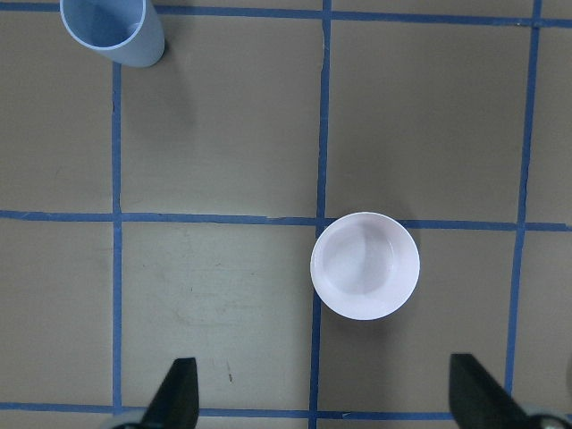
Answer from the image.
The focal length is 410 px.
The left-right offset of the pink bowl located at x=364, y=265 with respect to the end effector is 0.08 m right.
Ignoring sideways offset, the pink bowl located at x=364, y=265 is ahead of the fingertips along the gripper's pointing direction by 0.33 m.
